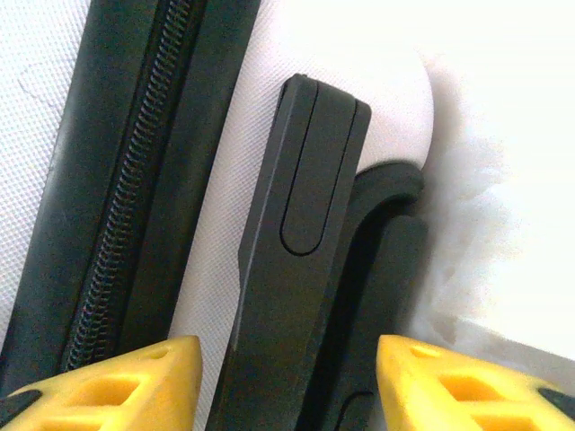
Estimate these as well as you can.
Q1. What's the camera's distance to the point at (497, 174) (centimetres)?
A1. About 11.6 centimetres

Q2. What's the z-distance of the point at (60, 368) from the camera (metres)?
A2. About 0.081 metres

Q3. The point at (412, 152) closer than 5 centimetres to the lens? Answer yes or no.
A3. No

